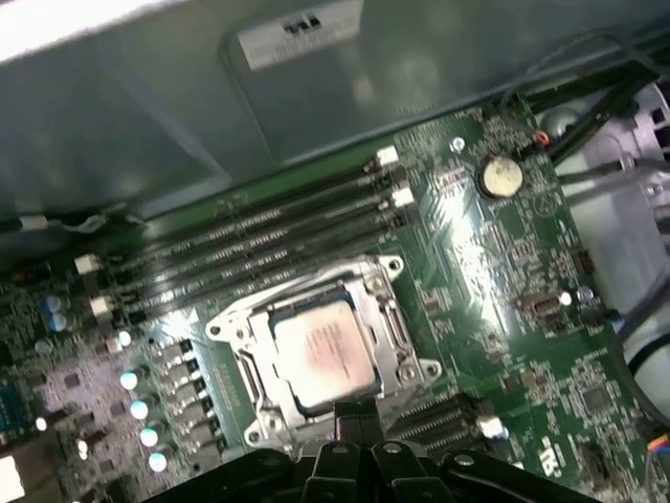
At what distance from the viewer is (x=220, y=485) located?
0.302 feet

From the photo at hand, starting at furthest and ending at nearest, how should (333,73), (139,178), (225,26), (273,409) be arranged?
(273,409) > (139,178) > (333,73) > (225,26)

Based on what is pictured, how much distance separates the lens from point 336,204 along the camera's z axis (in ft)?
0.676

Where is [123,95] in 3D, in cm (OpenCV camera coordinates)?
(-5.1, -3.9, 10.1)

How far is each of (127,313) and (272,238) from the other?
78 mm

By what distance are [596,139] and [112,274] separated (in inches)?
10.46

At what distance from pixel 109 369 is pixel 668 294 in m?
0.252

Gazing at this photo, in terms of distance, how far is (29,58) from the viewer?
2.38 inches

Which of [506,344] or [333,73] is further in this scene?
[506,344]

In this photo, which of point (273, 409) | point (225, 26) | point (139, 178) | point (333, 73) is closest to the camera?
point (225, 26)

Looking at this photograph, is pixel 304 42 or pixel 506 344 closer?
pixel 304 42

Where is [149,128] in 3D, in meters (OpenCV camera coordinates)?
(-0.054, -0.038, 0.122)

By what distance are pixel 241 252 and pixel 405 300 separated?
3.35 inches

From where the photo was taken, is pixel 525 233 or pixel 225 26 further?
pixel 525 233

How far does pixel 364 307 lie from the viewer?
20.1cm

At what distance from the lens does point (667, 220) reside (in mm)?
227

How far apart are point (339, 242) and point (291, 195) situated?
0.033m

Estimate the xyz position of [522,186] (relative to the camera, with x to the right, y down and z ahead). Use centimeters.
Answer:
(9.7, -3.6, 21.2)

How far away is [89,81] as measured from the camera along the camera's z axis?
0.091 m

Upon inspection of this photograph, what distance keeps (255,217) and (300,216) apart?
2.2 centimetres

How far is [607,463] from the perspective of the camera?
0.686 feet

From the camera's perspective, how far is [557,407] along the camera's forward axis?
0.209m

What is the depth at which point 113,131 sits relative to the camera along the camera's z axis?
117mm
